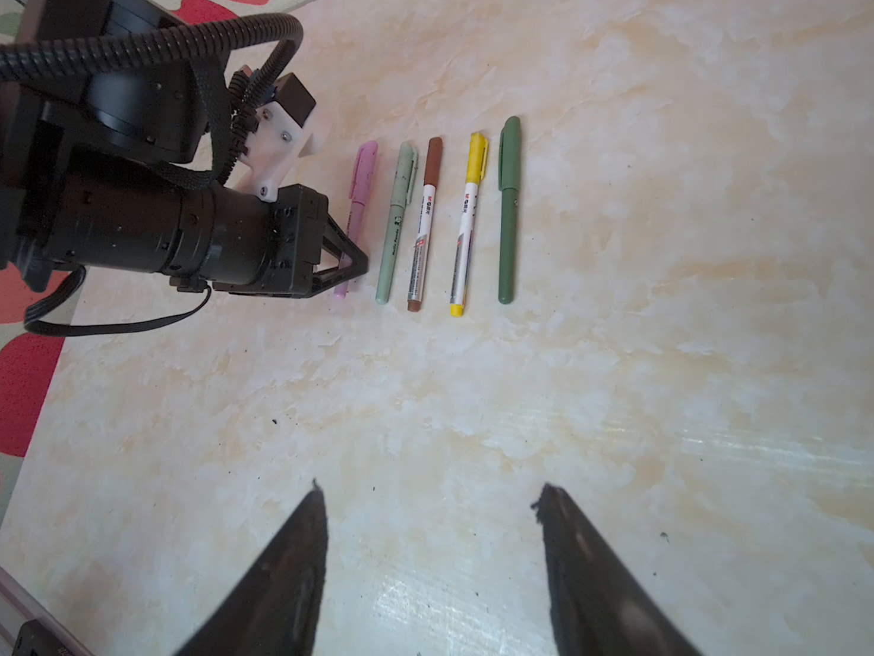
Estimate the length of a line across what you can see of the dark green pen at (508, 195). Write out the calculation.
Real size ≈ 13.8 cm
Edge pixels: (505, 303), (511, 117)
Apparent size = √((511 - 505)² + (303 - 117)²) = 186 px
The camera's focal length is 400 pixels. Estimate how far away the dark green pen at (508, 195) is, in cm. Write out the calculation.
Depth = focal length × real size / apparent size = 400 × 13.8 / 186 = 29.7 cm
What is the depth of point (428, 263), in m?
0.325
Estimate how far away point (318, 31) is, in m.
0.491
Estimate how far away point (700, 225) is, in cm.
24.1
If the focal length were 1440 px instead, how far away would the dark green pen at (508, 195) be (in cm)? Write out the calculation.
Depth = focal length × real size / apparent size = 1440 × 13.8 / 186 = 106.8 cm
